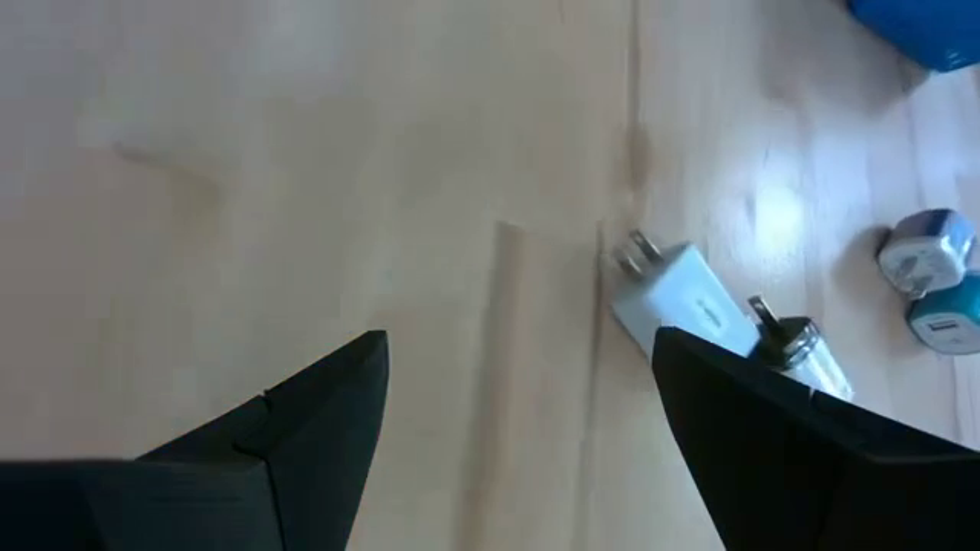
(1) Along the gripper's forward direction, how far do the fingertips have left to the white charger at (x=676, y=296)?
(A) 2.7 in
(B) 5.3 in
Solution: A
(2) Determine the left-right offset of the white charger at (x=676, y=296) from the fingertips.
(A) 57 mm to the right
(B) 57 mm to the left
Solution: A
